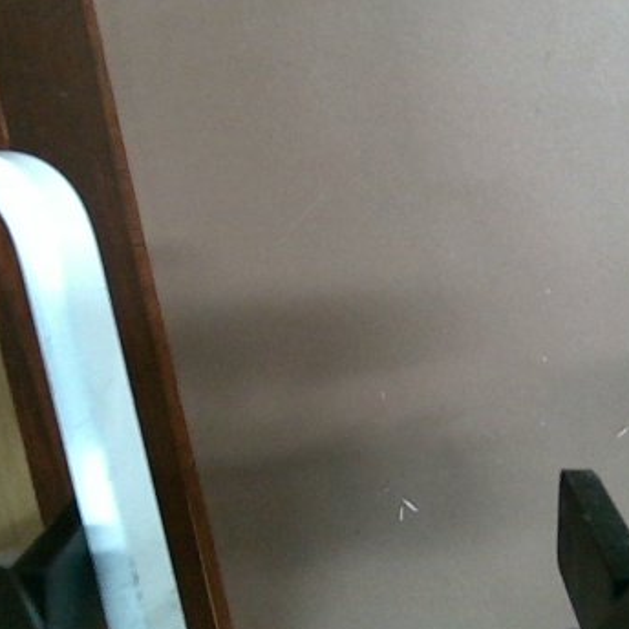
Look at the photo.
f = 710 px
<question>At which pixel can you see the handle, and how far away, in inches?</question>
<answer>(x=63, y=324), 4.6 inches</answer>
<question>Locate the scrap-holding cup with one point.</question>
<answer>I'd need a view that shows the scrap-holding cup, and this one doesn't.</answer>
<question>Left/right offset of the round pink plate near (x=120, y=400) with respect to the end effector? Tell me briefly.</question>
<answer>This photo doesn't show any round pink plate.</answer>
